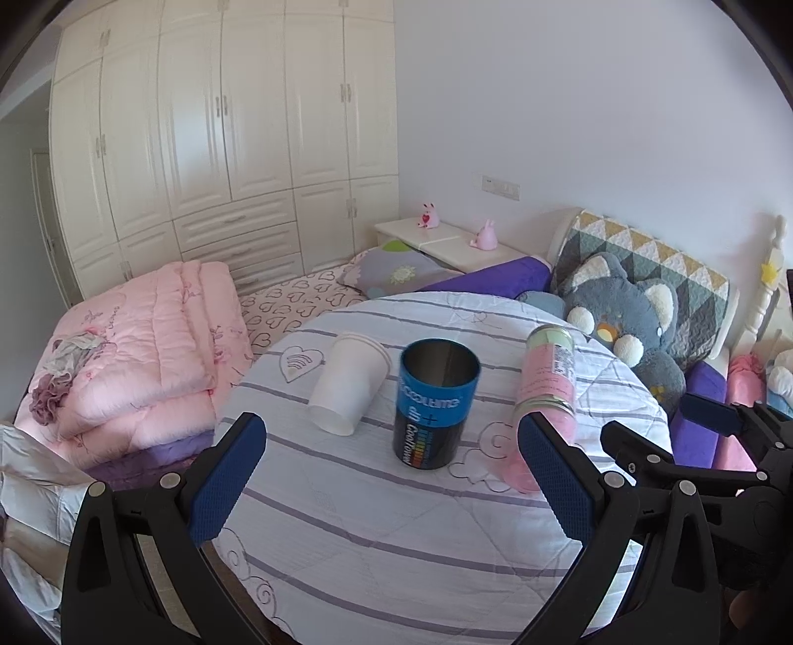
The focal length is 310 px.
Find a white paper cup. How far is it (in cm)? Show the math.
Position in the image: (350, 382)
Edges: (329, 432), (368, 338)
Span in the image = √((368 - 329)² + (432 - 338)²) = 102 px
Physical span ≈ 10.5 cm
Distance from the camera = focal length × physical span / span in the image = 310 × 10.5 / 102 = 31.9 cm
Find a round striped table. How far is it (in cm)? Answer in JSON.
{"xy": [397, 521], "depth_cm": 21.8}
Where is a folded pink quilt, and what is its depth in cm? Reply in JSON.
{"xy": [144, 348], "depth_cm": 67.6}
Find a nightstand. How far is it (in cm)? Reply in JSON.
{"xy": [446, 243], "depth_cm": 148.1}
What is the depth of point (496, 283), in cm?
88.6
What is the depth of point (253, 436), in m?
0.09
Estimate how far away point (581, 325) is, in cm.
76.6
